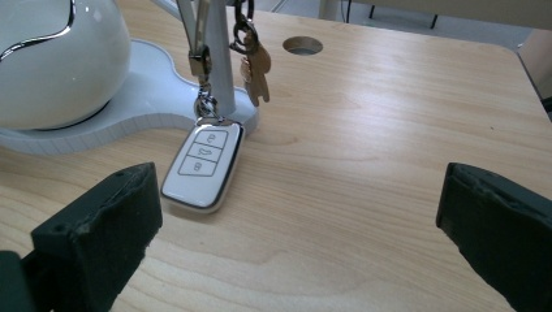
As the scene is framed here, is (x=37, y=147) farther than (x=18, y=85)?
Yes

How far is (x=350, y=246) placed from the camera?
0.175 metres

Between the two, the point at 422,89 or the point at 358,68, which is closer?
the point at 422,89

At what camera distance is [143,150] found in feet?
0.739

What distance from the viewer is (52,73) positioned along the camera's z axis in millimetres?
171

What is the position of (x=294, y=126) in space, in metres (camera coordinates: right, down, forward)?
(0.017, -0.025, 0.247)

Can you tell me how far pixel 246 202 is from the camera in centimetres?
19.5

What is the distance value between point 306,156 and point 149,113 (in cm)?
13.5

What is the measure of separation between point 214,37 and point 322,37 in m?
0.214

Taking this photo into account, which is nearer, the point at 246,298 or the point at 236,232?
the point at 246,298

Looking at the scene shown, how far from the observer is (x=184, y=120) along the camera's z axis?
236mm

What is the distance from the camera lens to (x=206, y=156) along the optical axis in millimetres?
187

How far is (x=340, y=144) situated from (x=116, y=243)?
19.3 cm

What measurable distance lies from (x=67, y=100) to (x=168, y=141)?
73 millimetres

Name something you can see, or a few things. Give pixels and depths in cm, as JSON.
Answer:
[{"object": "small brass-coloured key", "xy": [257, 72], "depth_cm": 20.5}, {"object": "key fob", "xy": [202, 164], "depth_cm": 18.4}]

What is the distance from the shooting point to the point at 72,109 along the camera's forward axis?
0.194 meters

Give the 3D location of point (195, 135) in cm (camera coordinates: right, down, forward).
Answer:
(-5.4, -1.4, 19.3)

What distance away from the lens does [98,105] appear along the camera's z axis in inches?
8.43
